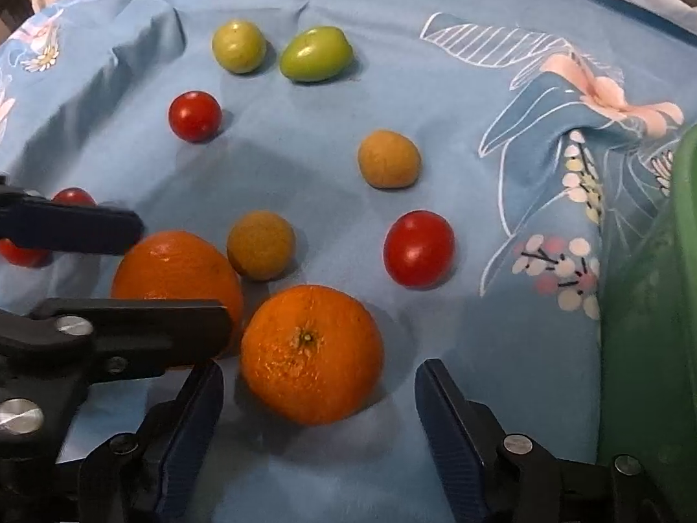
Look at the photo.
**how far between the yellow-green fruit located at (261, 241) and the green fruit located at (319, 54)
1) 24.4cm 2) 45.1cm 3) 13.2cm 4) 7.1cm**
3) 13.2cm

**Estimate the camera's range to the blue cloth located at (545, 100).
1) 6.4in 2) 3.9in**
1) 6.4in

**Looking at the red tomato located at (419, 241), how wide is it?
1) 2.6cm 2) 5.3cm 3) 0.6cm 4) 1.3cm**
1) 2.6cm

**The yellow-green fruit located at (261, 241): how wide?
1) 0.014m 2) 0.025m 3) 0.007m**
2) 0.025m

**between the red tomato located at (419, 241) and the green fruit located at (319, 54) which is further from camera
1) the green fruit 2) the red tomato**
1) the green fruit

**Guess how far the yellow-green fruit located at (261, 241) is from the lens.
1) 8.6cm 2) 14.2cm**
2) 14.2cm

